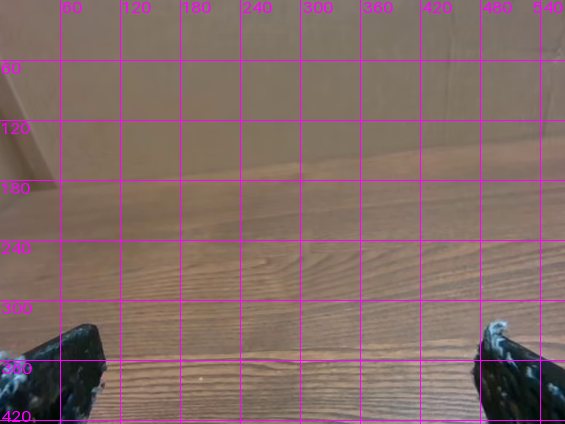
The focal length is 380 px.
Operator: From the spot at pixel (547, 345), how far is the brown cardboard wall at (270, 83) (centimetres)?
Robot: ~47.1 cm
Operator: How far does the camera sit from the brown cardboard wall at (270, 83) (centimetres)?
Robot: ~57.4 cm
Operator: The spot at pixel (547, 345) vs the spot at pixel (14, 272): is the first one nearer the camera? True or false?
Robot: true
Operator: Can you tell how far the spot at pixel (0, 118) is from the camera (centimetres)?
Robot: ~65.7 cm
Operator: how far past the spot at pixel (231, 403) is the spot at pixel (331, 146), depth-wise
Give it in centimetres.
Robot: ~34.0 cm
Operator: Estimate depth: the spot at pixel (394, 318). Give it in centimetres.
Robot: ~31.1 cm
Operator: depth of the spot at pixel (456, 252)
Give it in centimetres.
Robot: ~36.8 cm
